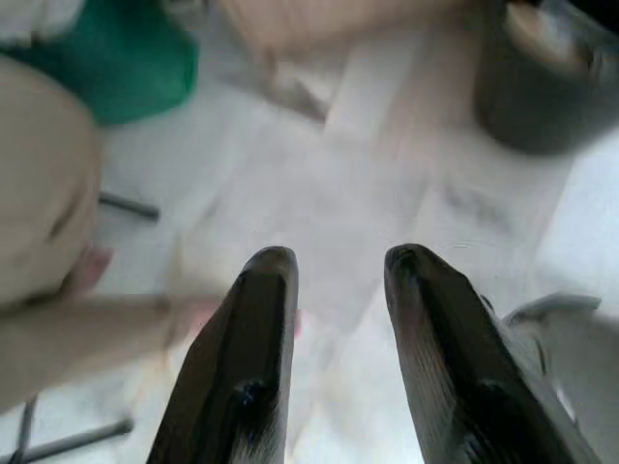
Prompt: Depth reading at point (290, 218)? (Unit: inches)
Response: Around 30.9 inches.

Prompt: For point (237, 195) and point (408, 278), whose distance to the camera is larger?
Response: Point (237, 195).

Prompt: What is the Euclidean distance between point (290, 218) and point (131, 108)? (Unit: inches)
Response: Around 17.6 inches.

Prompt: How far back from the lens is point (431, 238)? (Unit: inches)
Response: Around 27.5 inches.

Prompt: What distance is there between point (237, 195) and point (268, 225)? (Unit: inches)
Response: Around 3.8 inches.

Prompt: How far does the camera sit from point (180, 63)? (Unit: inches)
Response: Around 33.9 inches.

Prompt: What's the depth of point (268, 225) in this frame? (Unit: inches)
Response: Around 31.3 inches.

